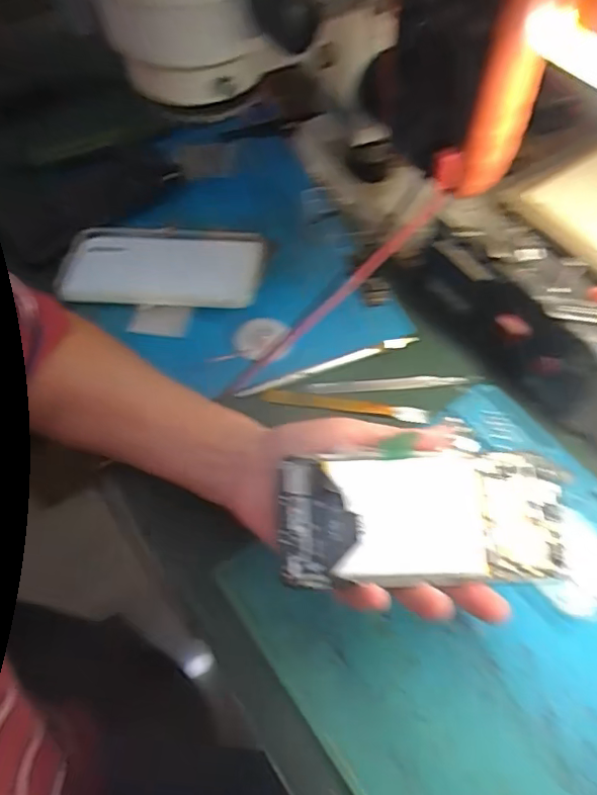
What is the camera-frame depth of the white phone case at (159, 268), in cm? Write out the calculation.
Opposite edges: (61, 263), (262, 271)
Physical span across the line of sight ≈ 17.2 cm
Apparent span = √((262 - 61)² + (271 - 263)²) = 201 px
Focal length ≈ 590 px
Depth = focal length · physical span / apparent span = 590 · 17.2 / 201 = 50.5 cm
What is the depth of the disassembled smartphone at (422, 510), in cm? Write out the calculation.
Opposite edges: (279, 524), (562, 514)
Physical span across the line of sight ≈ 15.5 cm
Apparent span = √((562 - 279)² + (524 - 514)²) = 283 px
Depth = focal length · physical span / apparent span = 590 · 15.5 / 283 = 32.3 cm
